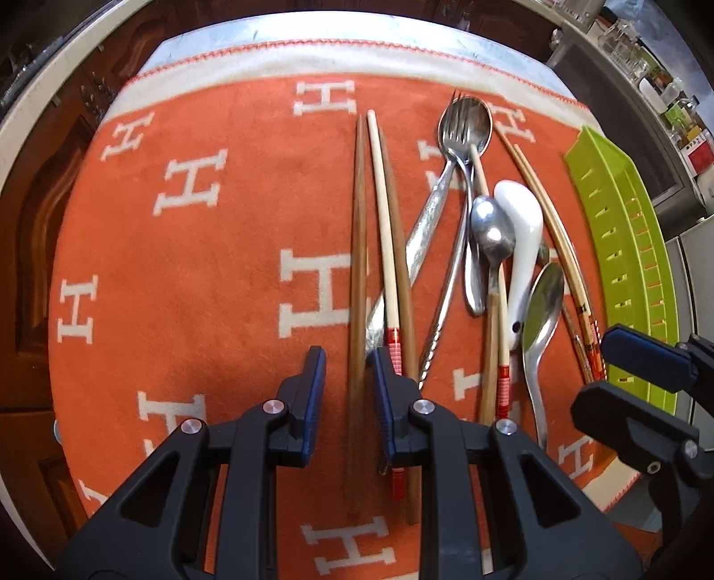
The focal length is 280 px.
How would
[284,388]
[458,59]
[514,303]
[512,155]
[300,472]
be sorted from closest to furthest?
[284,388]
[300,472]
[514,303]
[512,155]
[458,59]

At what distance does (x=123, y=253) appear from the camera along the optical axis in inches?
5.02

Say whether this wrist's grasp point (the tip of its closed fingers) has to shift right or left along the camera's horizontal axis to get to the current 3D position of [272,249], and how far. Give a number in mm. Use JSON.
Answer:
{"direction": "left", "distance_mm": 40}

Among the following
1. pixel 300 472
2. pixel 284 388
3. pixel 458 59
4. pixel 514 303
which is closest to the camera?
pixel 284 388

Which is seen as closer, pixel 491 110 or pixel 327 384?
pixel 327 384

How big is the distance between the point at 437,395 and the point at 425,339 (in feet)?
0.099

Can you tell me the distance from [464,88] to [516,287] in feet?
0.648

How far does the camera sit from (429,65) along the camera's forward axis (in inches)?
8.00

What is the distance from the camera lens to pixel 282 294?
0.133 m

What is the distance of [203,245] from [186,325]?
4.4cm

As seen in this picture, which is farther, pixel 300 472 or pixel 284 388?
pixel 300 472

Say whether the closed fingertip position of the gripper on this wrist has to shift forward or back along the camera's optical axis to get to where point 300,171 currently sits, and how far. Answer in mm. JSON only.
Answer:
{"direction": "forward", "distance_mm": 22}

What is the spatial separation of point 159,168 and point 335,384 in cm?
17.9

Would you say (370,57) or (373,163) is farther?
(370,57)

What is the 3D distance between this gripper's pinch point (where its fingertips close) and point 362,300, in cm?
2.6

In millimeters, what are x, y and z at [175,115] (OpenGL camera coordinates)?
(-141, 134, -159)

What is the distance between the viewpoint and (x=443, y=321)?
0.136 metres

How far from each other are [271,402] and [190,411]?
0.072 metres

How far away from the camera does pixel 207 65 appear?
179 mm

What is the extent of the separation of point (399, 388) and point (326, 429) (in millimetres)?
53

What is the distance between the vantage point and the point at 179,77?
17.3 centimetres

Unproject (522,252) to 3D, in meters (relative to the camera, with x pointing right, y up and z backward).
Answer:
(0.103, 0.017, -0.141)

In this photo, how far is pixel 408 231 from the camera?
149mm

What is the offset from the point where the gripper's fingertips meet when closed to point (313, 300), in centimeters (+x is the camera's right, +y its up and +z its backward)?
(-1.7, 2.5, -0.3)

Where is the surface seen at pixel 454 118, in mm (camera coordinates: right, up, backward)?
(75, 117, -164)

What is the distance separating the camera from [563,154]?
0.647 ft

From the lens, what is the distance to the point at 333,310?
0.438 feet
